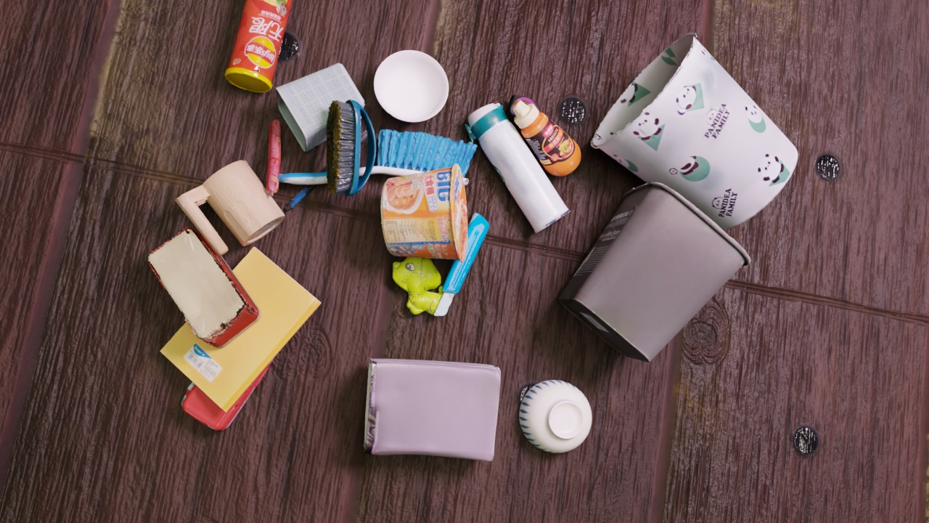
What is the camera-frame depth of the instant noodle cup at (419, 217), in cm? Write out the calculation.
Opposite edges: (455, 163), (455, 259)
Actual size across the line of sight: about 14.7 cm
Apparent size = 259 - 163 = 96 px
Focal length: about 670 px
Depth = focal length * actual size / apparent size = 670 * 14.7 / 96 = 102.6 cm
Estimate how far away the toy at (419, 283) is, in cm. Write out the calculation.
Opposite edges: (415, 257), (415, 315)
Actual size across the line of sight: about 9.2 cm
Apparent size = 315 - 257 = 58 px
Depth = focal length * actual size / apparent size = 670 * 9.2 / 58 = 106.3 cm
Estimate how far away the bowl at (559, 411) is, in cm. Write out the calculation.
Opposite edges: (518, 416), (592, 416)
Actual size across the line of sight: about 11.8 cm
Apparent size = 592 - 518 = 74 px
Depth = focal length * actual size / apparent size = 670 * 11.8 / 74 = 106.8 cm
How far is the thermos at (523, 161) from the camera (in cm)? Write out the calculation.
Opposite edges: (478, 108), (552, 224)
Actual size across the line of sight: about 22.7 cm
Apparent size = sqrt((552 - 478)^2 + (224 - 108)^2) = 138 px
Depth = focal length * actual size / apparent size = 670 * 22.7 / 138 = 110.2 cm
